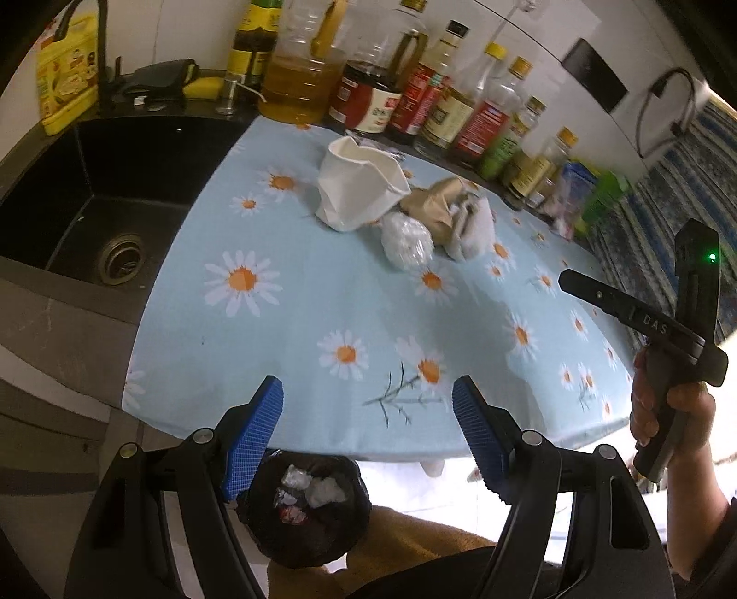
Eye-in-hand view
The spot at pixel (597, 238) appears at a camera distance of 0.611 m.
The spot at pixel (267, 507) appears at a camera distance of 0.438 m.
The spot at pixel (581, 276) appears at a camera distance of 0.176 m.
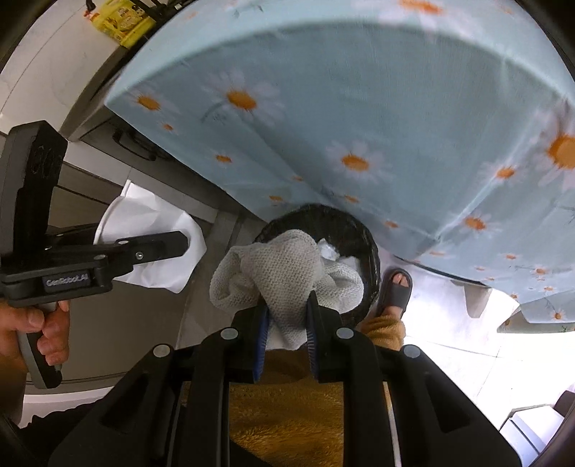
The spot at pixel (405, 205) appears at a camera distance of 0.194 m.
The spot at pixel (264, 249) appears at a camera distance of 0.116 m.
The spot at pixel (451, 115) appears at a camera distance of 0.070 m.
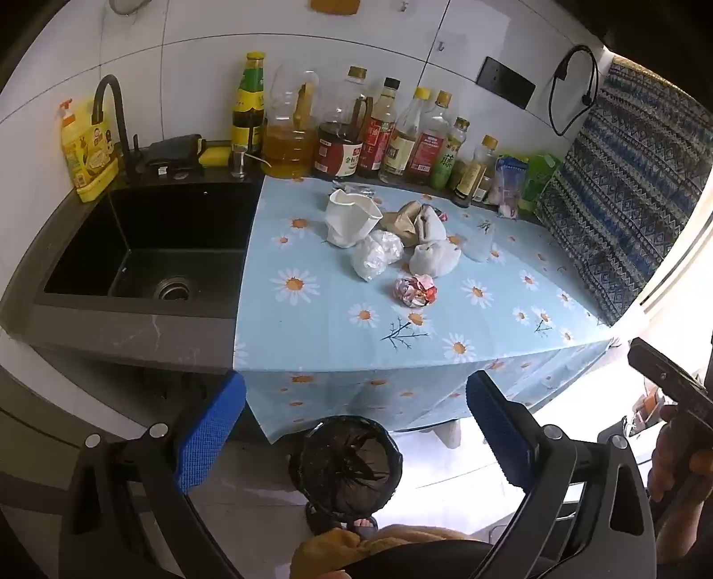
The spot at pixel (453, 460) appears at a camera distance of 1.071 m.
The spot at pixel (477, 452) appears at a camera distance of 1.111 m.
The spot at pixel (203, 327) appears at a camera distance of 0.297 m.
